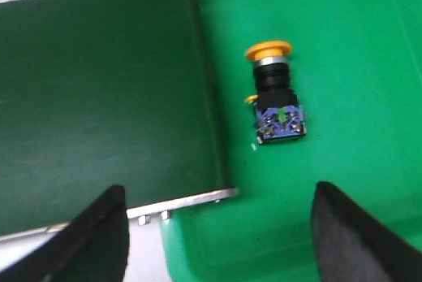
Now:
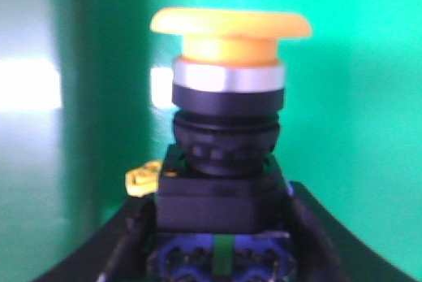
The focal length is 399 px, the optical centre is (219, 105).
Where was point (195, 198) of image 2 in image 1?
moved
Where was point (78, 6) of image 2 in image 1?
[191, 10]
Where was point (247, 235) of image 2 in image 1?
moved
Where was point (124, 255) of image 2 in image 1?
on the gripper
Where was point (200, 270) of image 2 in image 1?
moved
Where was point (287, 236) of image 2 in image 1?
on the gripper
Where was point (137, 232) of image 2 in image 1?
on the gripper
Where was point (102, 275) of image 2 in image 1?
on the gripper
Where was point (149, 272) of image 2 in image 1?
on the gripper
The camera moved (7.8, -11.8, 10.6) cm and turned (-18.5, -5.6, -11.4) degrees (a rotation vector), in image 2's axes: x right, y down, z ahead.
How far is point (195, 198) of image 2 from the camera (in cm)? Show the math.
Same point in image 1: it moved, so can't triangulate
Estimated depth ~ 8.9 cm
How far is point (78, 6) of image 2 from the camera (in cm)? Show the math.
Same point in image 1: (191, 10)
Lens distortion: small
Corrected for the turn = (191, 10) rotated by (18.5, 5.6, 11.4) degrees = (265, -143)
Parallax in x = 265 - 78 = 187 px
Pixels from centre = 265 - 219 = 46 px
Depth = (focal length * move right - pixels from centre * move ahead) / parallax = (399 * 7.8 - 46 * 10.6) / 187 = (3112.2 - 487.6) / 187 = 2624.6 / 187 = 14.0 cm
